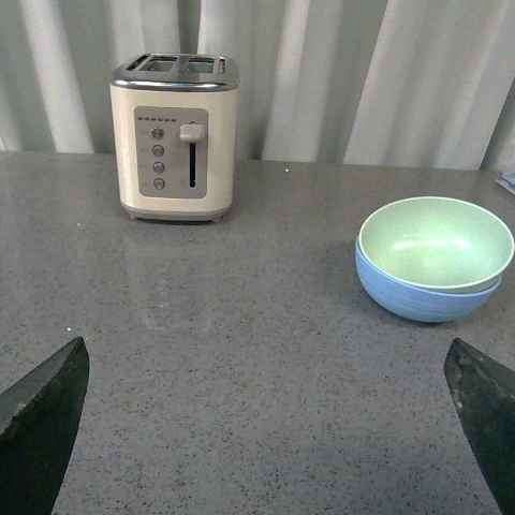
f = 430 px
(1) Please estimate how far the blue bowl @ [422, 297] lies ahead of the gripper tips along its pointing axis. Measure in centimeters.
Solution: approx. 22cm
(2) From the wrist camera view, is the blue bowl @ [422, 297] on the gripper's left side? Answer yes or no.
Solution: no
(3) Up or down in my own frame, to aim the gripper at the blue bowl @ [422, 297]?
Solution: down
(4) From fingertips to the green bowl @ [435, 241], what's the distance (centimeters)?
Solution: approx. 42cm
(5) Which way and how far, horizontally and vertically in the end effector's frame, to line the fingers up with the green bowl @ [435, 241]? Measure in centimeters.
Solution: right 22cm, then down 14cm
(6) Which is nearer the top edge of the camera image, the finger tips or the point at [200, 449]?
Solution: the finger tips
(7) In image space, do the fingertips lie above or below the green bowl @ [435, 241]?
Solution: below
